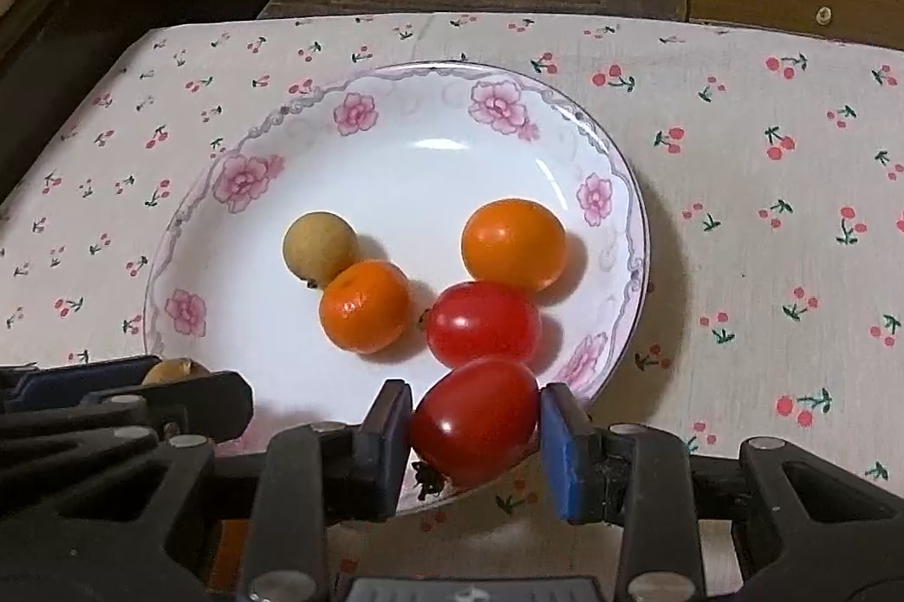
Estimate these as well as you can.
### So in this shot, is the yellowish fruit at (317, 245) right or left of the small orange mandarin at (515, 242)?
left

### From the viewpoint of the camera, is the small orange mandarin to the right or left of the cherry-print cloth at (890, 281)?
left

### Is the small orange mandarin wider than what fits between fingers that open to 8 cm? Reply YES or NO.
NO

